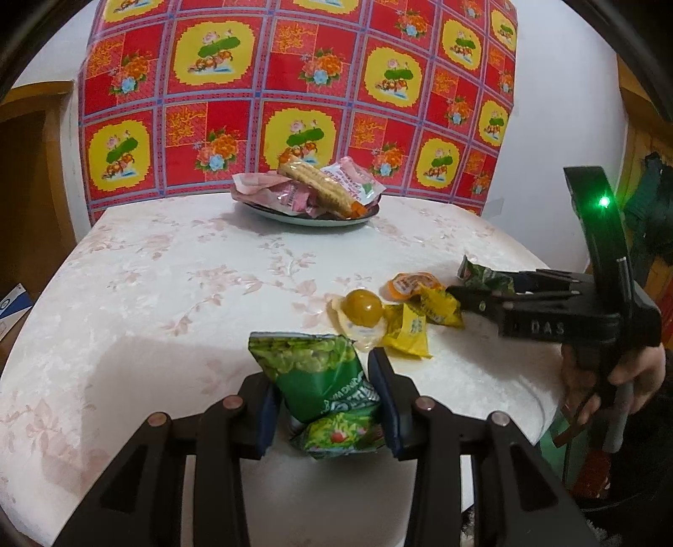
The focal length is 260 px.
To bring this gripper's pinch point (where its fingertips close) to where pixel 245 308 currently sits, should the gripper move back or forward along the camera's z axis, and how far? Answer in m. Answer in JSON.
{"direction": "forward", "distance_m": 0.031}

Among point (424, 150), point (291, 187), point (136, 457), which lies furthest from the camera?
point (424, 150)

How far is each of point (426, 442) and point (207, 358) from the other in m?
0.11

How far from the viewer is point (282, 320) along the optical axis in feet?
0.52

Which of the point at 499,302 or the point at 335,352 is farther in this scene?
the point at 499,302

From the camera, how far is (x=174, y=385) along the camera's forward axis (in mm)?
107

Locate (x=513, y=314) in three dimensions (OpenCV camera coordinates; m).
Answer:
(0.105, 0.015, 0.116)

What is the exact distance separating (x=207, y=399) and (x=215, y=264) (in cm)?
12.1

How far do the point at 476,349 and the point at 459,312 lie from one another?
3.1 centimetres

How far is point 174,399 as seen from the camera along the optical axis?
0.10 metres

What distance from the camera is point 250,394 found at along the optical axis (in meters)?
0.08

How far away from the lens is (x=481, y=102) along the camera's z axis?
37.9 cm

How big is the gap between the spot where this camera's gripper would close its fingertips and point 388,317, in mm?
51

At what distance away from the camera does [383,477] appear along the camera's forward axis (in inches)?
3.43

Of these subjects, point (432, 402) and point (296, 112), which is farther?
point (296, 112)

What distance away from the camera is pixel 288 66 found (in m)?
0.27

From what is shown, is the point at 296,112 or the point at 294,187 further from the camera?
the point at 296,112

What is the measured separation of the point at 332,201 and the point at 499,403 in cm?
22.2

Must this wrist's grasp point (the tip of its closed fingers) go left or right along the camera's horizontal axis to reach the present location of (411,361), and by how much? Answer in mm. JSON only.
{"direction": "right", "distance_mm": 52}

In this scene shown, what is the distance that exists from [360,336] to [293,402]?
7.2 centimetres

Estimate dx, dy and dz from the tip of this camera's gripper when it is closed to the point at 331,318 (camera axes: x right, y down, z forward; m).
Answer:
(0.004, -0.014, 0.036)

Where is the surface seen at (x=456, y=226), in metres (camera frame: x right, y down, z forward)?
(0.203, -0.095, 0.356)

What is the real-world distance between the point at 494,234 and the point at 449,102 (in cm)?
28.3

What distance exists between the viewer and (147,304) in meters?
0.15

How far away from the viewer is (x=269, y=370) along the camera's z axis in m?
0.09

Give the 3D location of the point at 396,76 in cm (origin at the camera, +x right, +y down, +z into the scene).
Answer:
(12.3, -36.3, 32.2)

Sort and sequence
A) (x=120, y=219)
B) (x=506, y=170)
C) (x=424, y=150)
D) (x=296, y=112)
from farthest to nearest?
(x=506, y=170), (x=424, y=150), (x=296, y=112), (x=120, y=219)
